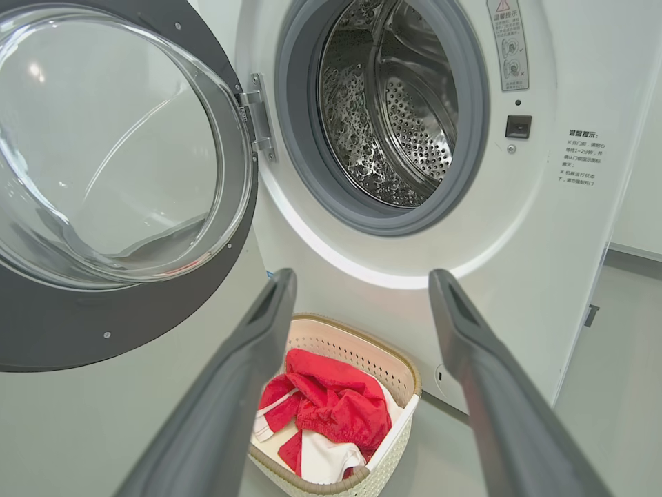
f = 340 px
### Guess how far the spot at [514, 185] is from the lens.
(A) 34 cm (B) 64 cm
A

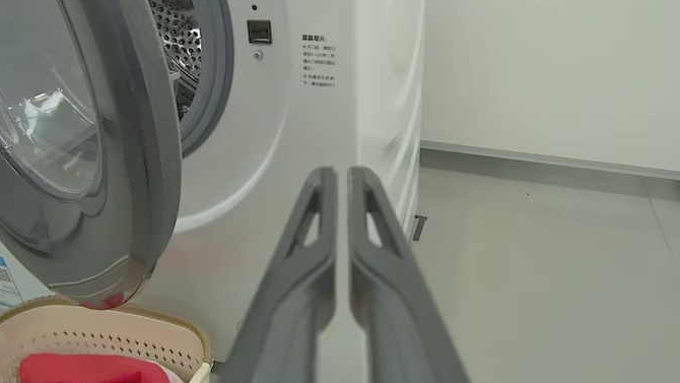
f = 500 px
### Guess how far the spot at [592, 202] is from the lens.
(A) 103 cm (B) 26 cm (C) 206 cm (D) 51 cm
A

